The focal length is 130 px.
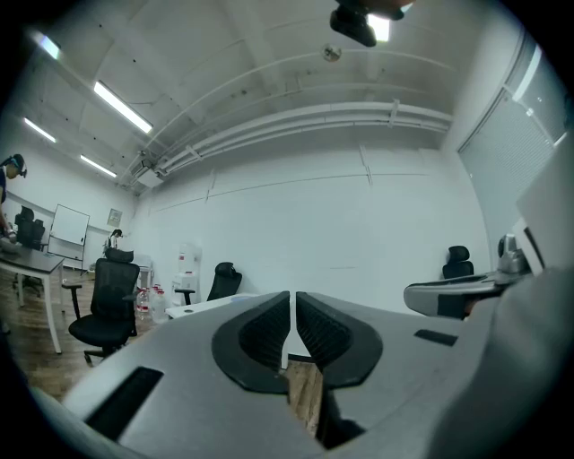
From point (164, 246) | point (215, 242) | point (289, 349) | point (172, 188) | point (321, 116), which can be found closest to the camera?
point (289, 349)

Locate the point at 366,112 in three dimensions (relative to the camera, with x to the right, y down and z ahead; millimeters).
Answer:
(929, -1427, 1238)

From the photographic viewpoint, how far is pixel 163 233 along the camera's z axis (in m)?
2.301

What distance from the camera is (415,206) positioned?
123.6cm

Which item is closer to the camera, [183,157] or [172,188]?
[183,157]

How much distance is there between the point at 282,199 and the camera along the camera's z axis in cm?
169.8

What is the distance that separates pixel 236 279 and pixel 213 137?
1.953 m

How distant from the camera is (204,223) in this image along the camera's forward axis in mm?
1982

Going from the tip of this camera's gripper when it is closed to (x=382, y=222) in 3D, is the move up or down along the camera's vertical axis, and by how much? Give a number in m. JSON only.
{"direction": "up", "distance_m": 0.114}

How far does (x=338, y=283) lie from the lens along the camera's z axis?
1.273m

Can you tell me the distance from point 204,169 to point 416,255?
3672mm

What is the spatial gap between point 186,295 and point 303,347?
4.622 ft

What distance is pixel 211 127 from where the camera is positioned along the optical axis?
192.3 cm

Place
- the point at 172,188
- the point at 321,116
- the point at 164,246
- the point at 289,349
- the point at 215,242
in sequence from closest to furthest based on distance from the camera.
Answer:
the point at 289,349 → the point at 321,116 → the point at 215,242 → the point at 164,246 → the point at 172,188

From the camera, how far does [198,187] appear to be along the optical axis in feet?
7.516

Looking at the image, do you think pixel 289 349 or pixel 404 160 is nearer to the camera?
pixel 289 349

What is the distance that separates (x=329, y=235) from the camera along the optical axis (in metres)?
1.428

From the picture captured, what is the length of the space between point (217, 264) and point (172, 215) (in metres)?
1.785

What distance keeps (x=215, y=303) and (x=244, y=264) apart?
0.714 meters

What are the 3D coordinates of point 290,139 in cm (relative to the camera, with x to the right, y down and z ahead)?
(-0.8, -146.0, 199.7)

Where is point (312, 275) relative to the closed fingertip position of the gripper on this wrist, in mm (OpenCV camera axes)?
(219, 439, 1251)

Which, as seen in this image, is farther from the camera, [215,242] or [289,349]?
[215,242]

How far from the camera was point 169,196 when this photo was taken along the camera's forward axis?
259.5cm

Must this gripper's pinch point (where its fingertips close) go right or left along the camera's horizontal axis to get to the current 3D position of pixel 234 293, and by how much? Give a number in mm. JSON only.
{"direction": "left", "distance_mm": 602}

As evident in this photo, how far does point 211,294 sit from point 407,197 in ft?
8.616

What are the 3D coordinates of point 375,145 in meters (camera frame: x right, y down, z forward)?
(1.199, -1.176, 1.573)

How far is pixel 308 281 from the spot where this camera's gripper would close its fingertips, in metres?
1.352
